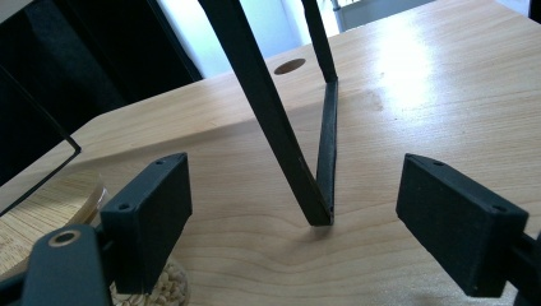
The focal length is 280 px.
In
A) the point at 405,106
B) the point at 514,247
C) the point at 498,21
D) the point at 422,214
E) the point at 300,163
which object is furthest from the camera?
the point at 498,21

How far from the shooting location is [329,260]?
0.14m

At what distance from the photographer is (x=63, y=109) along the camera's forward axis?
133.1 centimetres

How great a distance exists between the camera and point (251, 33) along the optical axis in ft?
0.33

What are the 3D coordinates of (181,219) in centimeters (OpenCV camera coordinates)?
(-2.9, 2.2, 9.0)

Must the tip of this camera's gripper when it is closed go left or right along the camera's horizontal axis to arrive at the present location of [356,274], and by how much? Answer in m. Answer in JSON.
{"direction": "right", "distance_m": 0.032}

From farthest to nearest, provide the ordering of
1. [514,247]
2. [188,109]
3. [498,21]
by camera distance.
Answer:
[188,109] > [498,21] > [514,247]

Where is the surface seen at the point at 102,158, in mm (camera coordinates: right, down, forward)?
(-248, 9, 409)

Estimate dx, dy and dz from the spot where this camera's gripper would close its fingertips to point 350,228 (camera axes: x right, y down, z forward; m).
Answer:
(0.035, 0.035, 0.038)

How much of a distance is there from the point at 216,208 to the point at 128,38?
154.6 cm

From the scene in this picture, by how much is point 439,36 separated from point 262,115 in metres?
0.28

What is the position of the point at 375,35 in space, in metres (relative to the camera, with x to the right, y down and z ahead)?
(0.144, -0.160, 0.375)

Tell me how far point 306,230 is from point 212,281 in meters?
0.06

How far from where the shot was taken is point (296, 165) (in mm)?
131

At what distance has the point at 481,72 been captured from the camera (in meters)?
0.21

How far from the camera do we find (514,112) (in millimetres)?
169

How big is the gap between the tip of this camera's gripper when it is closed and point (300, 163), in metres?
0.02

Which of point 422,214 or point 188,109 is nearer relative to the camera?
point 422,214

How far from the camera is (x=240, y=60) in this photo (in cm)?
10.5

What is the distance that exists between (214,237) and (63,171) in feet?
1.28

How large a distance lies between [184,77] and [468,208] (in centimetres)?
161.6

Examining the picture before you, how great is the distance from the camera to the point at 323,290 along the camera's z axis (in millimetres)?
130

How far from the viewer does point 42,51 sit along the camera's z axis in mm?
1301

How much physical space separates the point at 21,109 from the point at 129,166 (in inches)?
48.15

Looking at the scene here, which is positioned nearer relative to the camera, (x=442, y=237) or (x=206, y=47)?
(x=442, y=237)

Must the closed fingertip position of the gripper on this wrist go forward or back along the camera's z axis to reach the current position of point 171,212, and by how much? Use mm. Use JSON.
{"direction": "back", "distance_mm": 31}

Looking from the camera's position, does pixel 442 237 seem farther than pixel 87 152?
No
